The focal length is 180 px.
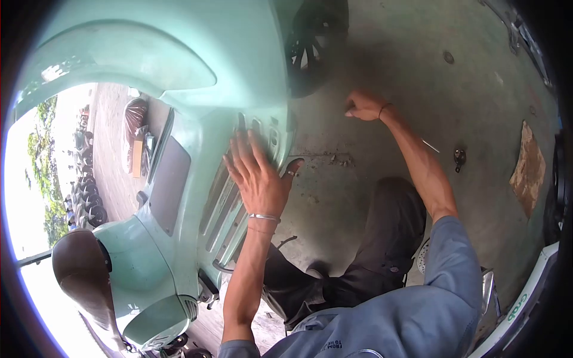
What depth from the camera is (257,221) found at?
0.324 meters

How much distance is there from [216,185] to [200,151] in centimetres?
9.1

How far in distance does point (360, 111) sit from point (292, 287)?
0.533m

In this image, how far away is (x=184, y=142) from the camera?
0.326m

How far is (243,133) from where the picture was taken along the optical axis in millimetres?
311

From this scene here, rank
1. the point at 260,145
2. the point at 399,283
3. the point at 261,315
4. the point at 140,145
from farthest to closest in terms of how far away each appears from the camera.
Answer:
1. the point at 140,145
2. the point at 261,315
3. the point at 399,283
4. the point at 260,145

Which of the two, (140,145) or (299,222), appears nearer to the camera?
(299,222)

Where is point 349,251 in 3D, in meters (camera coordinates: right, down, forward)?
(0.250, 0.298, 0.668)

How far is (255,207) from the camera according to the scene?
0.326m

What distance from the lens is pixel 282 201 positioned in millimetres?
336

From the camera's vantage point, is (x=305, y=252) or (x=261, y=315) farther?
(x=261, y=315)

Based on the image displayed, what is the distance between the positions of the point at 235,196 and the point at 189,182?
0.340 feet

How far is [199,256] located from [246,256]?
22.2 cm

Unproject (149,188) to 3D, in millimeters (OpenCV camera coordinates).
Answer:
(-482, 37, 510)

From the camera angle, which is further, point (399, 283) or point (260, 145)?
point (399, 283)

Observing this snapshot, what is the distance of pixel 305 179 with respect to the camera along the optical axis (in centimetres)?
69.5

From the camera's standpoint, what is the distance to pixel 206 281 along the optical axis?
42.7 centimetres

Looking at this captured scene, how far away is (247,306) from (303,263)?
1.590 feet

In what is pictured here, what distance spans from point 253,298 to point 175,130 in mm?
385

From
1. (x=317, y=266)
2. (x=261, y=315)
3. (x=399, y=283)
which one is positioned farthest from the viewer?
(x=261, y=315)

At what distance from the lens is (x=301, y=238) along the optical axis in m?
0.732

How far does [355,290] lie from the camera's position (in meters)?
0.392

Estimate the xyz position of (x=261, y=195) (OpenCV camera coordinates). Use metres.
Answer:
(-0.045, 0.031, 0.319)
